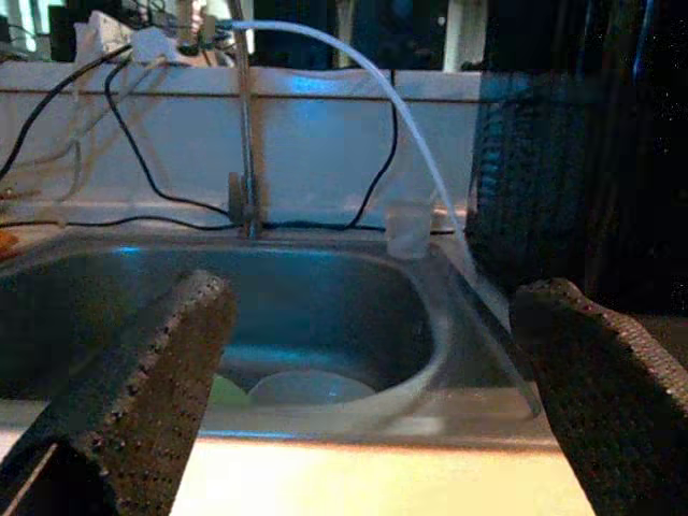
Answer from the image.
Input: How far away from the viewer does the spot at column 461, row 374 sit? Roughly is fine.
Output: Close to 30 centimeters.
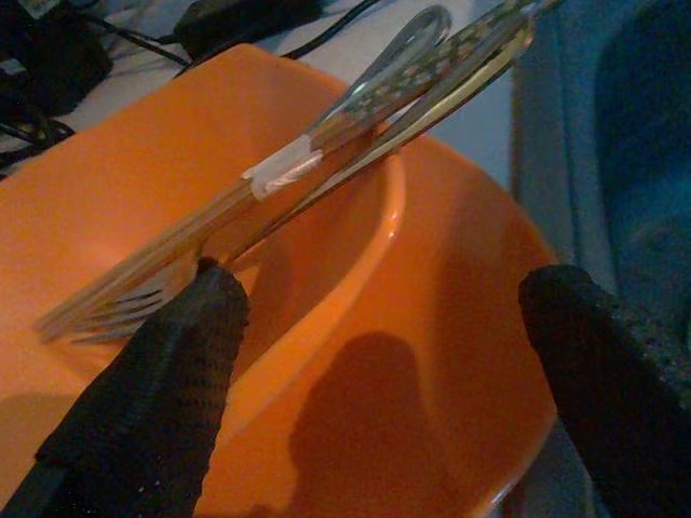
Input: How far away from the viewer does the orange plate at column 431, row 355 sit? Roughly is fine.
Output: Close to 13 centimeters.
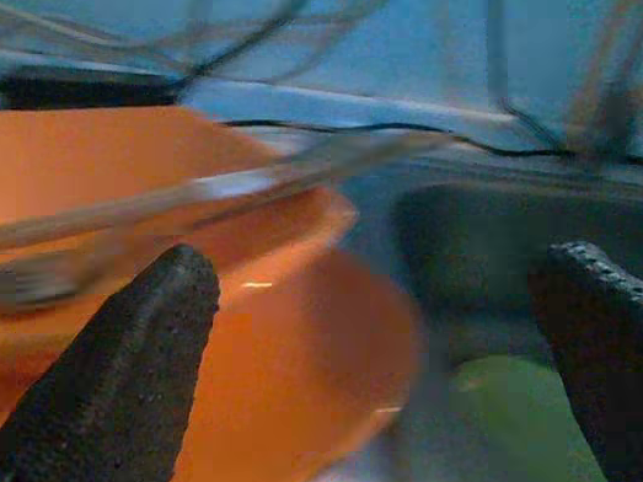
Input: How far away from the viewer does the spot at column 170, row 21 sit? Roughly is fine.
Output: Close to 43 centimeters.
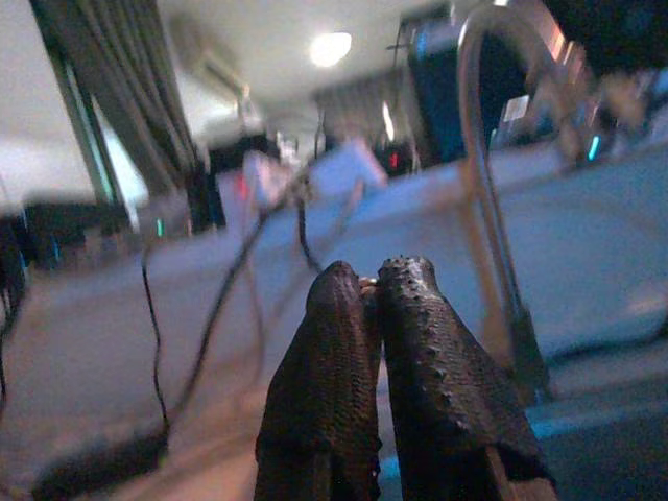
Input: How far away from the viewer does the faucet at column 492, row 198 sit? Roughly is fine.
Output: Close to 39 centimeters.
